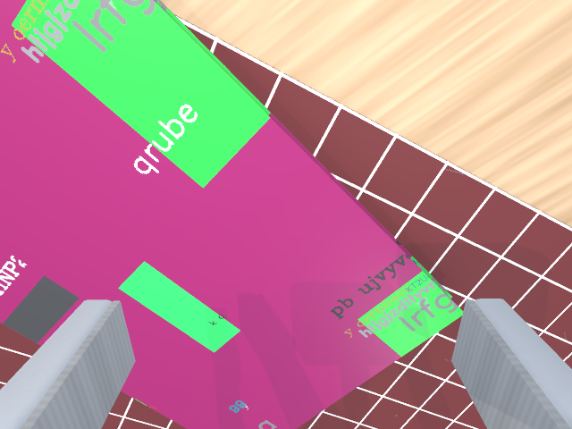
Measured at the fingertips, my distance to the book at column 189, row 222 is 3.2 in.
Aiming the tool tip at the spot at pixel column 29, row 333 without moving forward requires 5.1 in left and 2.4 in down.
The lateral move that lines the hand up with the spot at pixel column 129, row 323 is 3.1 in left.
The along-axis distance from the fingertips to the spot at pixel column 369, row 390 works out to 3.4 in.
The spot at pixel column 29, row 333 lies ahead of the gripper tips, along the gripper axis, by 2.5 in.
In the end effector frame, the vertical misalignment between the approach axis and the spot at pixel column 369, row 390 is 4.9 in down.
Measured left/right from the fingertips, the spot at pixel column 369, row 390 sits 2.0 in right.
